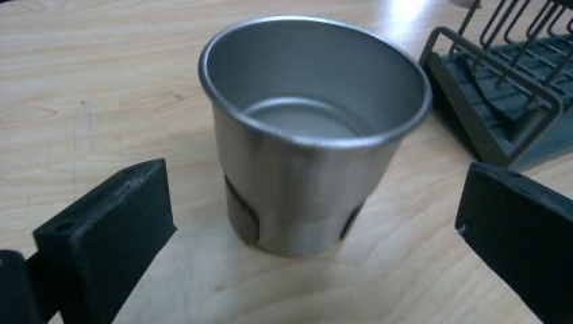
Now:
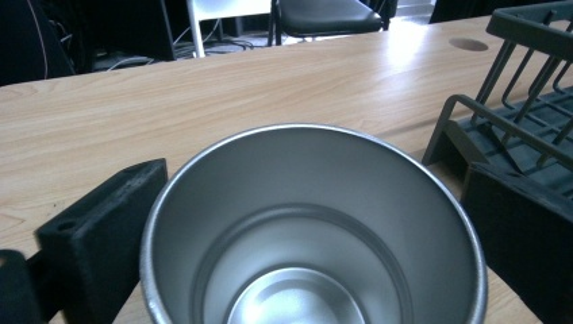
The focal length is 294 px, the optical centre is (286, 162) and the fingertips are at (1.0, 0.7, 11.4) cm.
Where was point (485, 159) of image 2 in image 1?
[458, 87]
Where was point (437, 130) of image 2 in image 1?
[421, 61]
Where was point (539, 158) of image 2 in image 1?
[503, 86]
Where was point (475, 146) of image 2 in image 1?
[451, 75]
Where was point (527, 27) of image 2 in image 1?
out of view
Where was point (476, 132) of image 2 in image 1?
[453, 64]
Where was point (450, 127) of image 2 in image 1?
[432, 58]
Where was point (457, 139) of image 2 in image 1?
[437, 70]
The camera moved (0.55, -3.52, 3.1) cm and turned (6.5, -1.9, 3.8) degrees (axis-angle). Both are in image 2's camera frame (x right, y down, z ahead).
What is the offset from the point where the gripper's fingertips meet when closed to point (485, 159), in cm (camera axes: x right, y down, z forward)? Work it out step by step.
Same point in image 1: (458, 87)
Lens distortion: small
Without the rotation = (458, 87) rotated by (-6.5, 1.9, -3.8) degrees = (463, 109)
Disparity in y = 109 - 159 = -50 px
Pixels from centre = 109 - 162 = -53 px
Depth = (focal length * move down - pixels from centre * move ahead) / disparity = (294 * (-3.52) - (-53) * 3.1) / (-50) = (-1034.88 - (-164.3)) / (-50) = -870.58 / (-50) = 17.4 cm
Right of the camera = (x - centre x) * depth / focal length = (485 - 286) * 17.4 / 294 = 11.8 cm
Down from the camera = (y - centre y) * depth / focal length = (159 - 162) * 17.4 / 294 = -0.2 cm
From the fingertips = (right, down, depth) - fingertips = (11.8, -0.2, 17.4) - (1.0, 0.7, 11.4) = (10.8, -0.9, 6.0) cm
Would closing now pinch that exact spot? no
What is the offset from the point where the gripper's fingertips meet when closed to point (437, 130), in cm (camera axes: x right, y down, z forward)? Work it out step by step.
Same point in image 1: (421, 61)
Lens distortion: small
Without the rotation = (421, 61) rotated by (-6.5, 1.9, -3.8) degrees = (422, 87)
Disparity in y = 87 - 130 = -43 px
Pixels from centre = 87 - 162 = -75 px
Depth = (focal length * move down - pixels from centre * move ahead) / disparity = (294 * (-3.52) - (-75) * 3.1) / (-43) = (-1034.88 - (-232.5)) / (-43) = -802.38 / (-43) = 18.7 cm
Right of the camera = (x - centre x) * depth / focal length = (437 - 286) * 18.7 / 294 = 9.6 cm
Down from the camera = (y - centre y) * depth / focal length = (130 - 162) * 18.7 / 294 = -2.0 cm
From the fingertips = (right, down, depth) - fingertips = (9.6, -2.0, 18.7) - (1.0, 0.7, 11.4) = (8.6, -2.7, 7.3) cm
Would closing now pinch that exact spot? no
